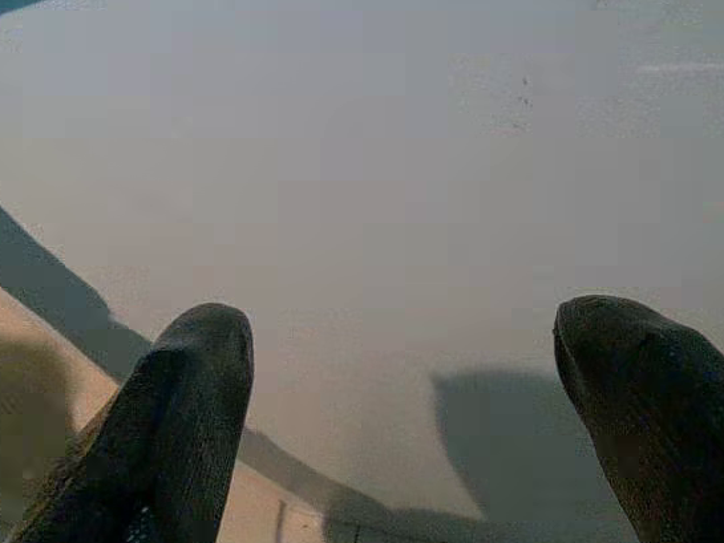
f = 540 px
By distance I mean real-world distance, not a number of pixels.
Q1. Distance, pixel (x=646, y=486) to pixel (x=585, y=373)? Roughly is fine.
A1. 2 cm

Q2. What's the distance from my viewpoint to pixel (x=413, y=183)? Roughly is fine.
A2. 18 cm

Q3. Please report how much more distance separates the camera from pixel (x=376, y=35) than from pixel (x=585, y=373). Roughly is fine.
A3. 5 cm

